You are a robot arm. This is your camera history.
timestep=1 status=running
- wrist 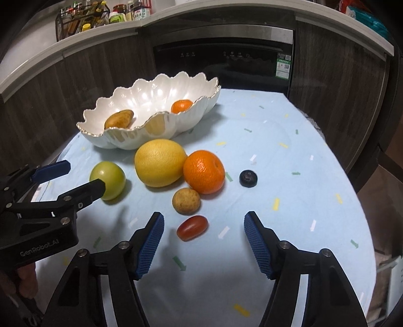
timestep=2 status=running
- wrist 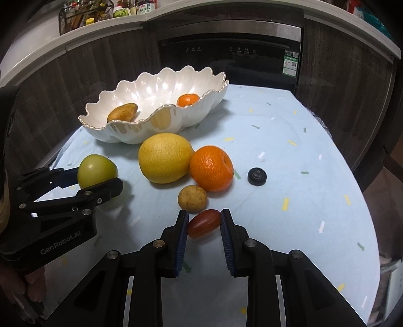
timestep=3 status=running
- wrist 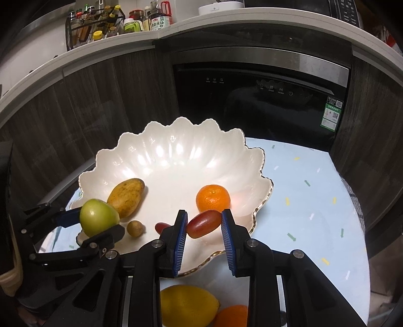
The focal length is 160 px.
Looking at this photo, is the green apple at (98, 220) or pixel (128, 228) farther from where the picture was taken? pixel (128, 228)
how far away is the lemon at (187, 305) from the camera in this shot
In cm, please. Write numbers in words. nine centimetres
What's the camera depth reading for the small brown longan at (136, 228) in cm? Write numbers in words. eighteen centimetres
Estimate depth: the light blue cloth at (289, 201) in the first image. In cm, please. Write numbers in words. fifteen centimetres
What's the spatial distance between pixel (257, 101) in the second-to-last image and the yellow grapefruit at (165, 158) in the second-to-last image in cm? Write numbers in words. twenty-seven centimetres
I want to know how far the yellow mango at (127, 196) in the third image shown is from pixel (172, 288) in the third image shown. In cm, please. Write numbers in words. fourteen centimetres
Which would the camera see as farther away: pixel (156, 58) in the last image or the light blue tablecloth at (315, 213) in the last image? pixel (156, 58) in the last image
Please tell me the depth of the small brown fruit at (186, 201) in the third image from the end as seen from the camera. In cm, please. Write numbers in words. fourteen centimetres
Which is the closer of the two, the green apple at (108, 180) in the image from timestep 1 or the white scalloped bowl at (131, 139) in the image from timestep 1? the green apple
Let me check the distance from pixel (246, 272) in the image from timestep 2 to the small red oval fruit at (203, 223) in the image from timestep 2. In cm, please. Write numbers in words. five centimetres
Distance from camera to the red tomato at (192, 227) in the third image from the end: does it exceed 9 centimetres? yes
